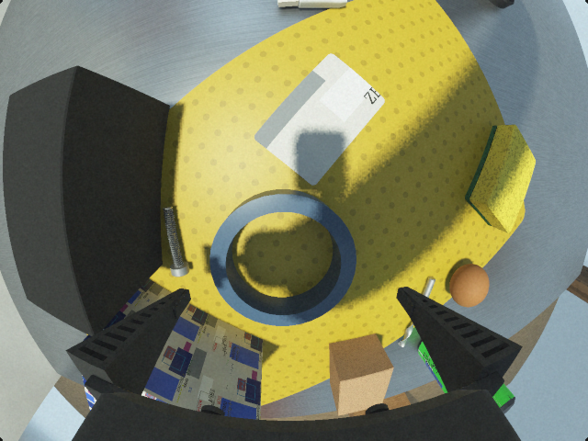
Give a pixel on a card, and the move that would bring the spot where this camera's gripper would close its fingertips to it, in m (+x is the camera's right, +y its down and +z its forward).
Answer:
(320, 118), offset (0.018, -0.107, 0.037)

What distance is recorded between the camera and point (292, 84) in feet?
0.448

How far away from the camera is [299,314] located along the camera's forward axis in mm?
155

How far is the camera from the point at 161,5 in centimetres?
10.6

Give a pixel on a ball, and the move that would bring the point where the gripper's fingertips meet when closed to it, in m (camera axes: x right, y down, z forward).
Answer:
[469, 285], offset (0.156, 0.019, 0.048)

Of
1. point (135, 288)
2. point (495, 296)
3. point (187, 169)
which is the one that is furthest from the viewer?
point (495, 296)

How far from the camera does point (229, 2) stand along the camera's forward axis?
0.114 metres

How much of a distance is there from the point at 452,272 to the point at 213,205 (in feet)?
0.752

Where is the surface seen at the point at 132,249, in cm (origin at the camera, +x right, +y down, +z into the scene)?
(-10.0, 1.8, 11.5)

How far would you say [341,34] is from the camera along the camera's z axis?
0.127 m

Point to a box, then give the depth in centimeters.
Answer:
(84,193), 6.8 centimeters

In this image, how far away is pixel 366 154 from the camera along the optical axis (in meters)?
0.153

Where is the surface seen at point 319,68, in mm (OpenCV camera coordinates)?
(18, -106, 134)

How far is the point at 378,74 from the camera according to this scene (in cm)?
13.7

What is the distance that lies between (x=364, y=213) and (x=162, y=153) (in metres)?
0.155

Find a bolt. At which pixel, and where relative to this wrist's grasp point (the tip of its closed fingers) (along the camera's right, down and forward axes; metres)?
(178, 264), offset (-0.086, -0.006, 0.046)

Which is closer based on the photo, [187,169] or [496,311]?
[187,169]

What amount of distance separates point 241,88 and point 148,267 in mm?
141

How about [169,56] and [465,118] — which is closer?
[169,56]

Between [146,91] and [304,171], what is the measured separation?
0.454ft

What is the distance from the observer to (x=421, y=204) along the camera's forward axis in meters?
0.166
